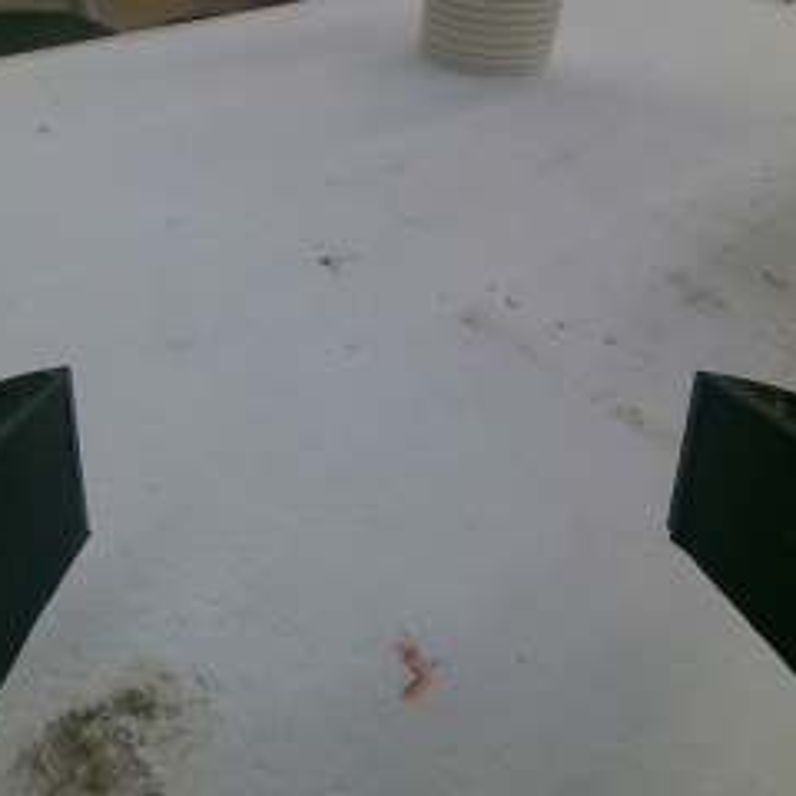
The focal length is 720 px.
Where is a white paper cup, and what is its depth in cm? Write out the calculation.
Position in the image: (485, 38)
Edge pixels: (422, 36), (552, 36)
Size in the image = 552 − 422 = 130 px
Real size ≈ 6.6 cm
Distance = focal length × real size ÷ size in the image = 720 × 6.6 ÷ 130 = 36.6 cm
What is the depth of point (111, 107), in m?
0.328
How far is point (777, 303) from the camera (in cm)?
22.7
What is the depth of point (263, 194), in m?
0.270
